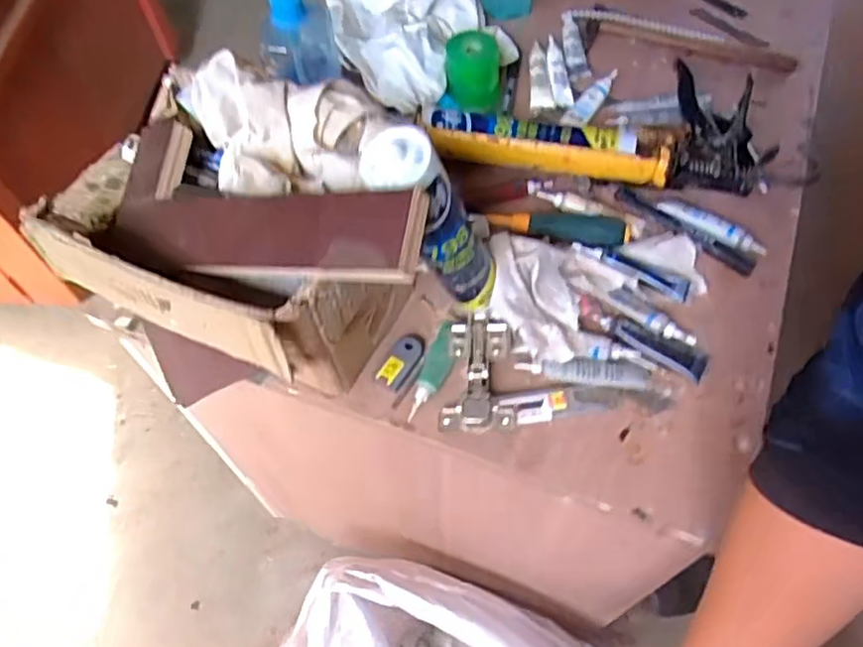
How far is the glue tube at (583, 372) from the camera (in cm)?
54.4
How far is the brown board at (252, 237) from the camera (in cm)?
44.6
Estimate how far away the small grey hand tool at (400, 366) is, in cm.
56.0
